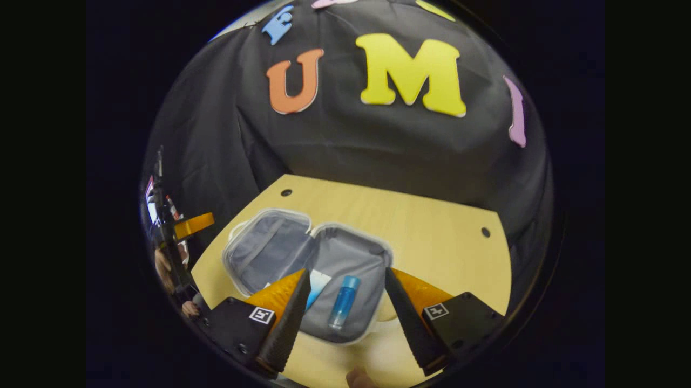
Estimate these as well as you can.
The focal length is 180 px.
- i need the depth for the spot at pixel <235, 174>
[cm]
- 57.8 cm
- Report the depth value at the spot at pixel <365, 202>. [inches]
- 21.5 in
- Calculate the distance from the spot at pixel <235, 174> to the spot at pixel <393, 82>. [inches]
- 25.2 in
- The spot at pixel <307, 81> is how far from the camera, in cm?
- 39.5 cm
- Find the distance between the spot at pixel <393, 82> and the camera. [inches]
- 13.3 in
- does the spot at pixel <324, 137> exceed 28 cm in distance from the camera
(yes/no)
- yes
